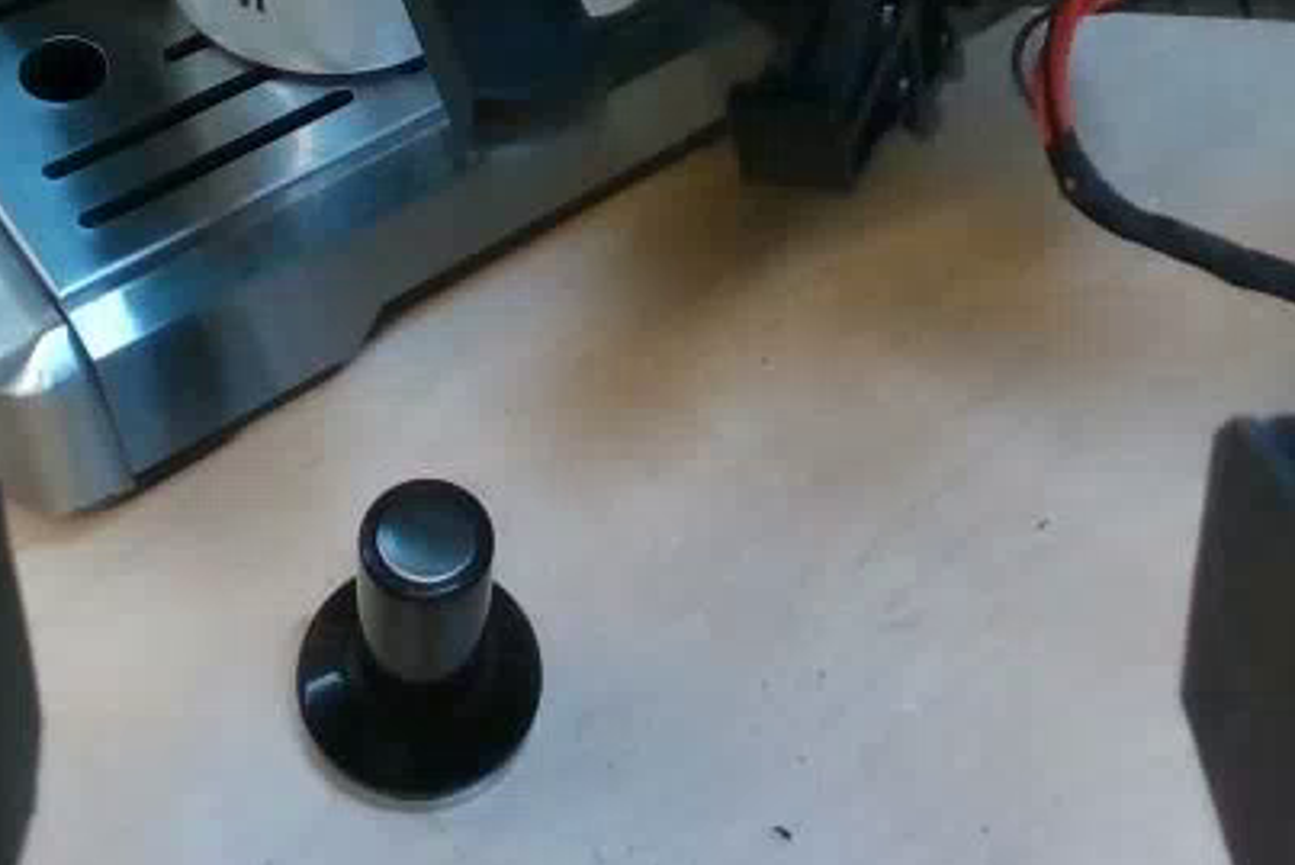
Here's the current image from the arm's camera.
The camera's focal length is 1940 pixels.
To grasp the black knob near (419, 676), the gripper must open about 47 mm.
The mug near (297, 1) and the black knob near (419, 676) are 139 mm apart.
